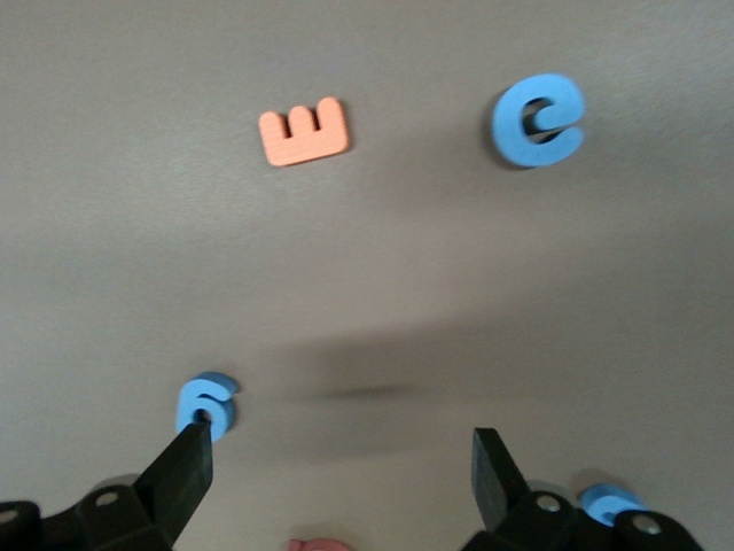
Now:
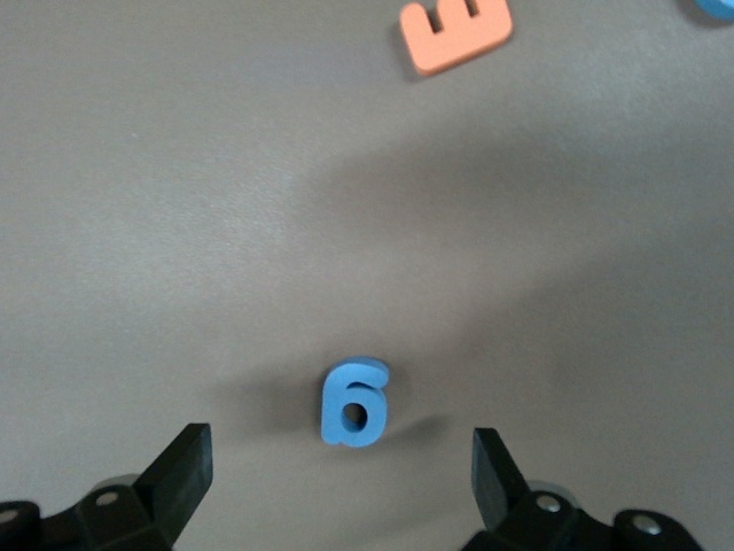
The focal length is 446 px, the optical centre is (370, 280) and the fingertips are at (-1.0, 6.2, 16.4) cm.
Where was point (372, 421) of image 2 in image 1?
[215, 424]
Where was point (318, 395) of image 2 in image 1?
[179, 397]
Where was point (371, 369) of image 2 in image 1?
[217, 386]
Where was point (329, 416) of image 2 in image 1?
[182, 416]
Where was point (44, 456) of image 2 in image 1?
out of view
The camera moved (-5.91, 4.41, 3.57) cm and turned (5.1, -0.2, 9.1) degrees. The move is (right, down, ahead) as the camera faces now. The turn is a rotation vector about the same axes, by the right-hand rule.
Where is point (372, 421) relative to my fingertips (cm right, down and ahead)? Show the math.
In image 1: (215, 424)
Lens distortion: small
Corrected for the turn = (215, 424) rotated by (-5.1, 0.2, -9.1) degrees = (240, 493)
Parallax in x = 240 - 372 = -132 px
Pixels from centre = 240 - 370 = -130 px
Depth = (focal length · move right - pixels from centre · move ahead) / parallax = (446 · (-5.91) - (-130) · 3.57) / (-132) = (-2635.86 - (-464.1)) / (-132) = -2171.76 / (-132) = 16.5 cm
Right of the camera = (x - centre x) · depth / focal length = (372 - 370) · 16.5 / 446 = 0.1 cm
Down from the camera = (y - centre y) · depth / focal length = (421 - 280) · 16.5 / 446 = 5.2 cm
From the fingertips = (right, down, depth) - fingertips = (0.1, 5.2, 16.5) - (-1.0, 6.2, 16.4) = (1.1, -1.0, 0.1) cm
Between the fingers? yes
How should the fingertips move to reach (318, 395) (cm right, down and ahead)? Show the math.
In image 1: (179, 397)
Lens distortion: small
Corrected for the turn = (179, 397) rotated by (-5.1, 0.2, -9.1) degrees = (200, 470)
Parallax in x = 200 - 318 = -118 px
Pixels from centre = 200 - 370 = -170 px
Depth = (focal length · move right - pixels from centre · move ahead) / parallax = (446 · (-5.91) - (-170) · 3.57) / (-118) = (-2635.86 - (-606.9)) / (-118) = -2028.96 / (-118) = 17.2 cm
Right of the camera = (x - centre x) · depth / focal length = (318 - 370) · 17.2 / 446 = -2.0 cm
Down from the camera = (y - centre y) · depth / focal length = (395 - 280) · 17.2 / 446 = 4.4 cm
From the fingertips = (right, down, depth) - fingertips = (-2.0, 4.4, 17.2) - (-1.0, 6.2, 16.4) = (-1.0, -1.8, 0.8) cm
Between the fingers? maybe
